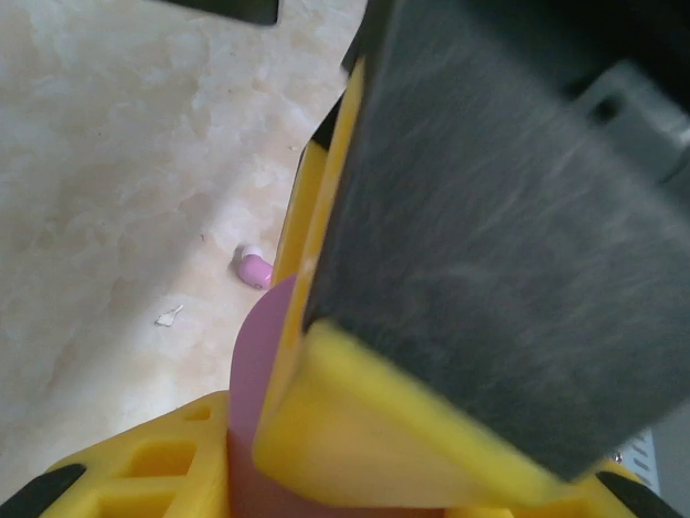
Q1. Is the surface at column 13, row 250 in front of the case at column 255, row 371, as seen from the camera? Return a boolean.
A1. False

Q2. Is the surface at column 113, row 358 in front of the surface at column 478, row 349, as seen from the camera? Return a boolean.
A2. False

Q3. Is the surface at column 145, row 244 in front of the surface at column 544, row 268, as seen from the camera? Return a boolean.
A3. False

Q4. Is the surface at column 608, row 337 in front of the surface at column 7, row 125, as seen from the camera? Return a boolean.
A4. True

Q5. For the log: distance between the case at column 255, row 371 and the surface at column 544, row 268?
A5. 5.3 centimeters.

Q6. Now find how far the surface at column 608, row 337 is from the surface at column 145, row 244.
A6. 22.5 centimeters.

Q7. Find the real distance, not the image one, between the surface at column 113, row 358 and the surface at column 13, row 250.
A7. 6.7 centimeters.

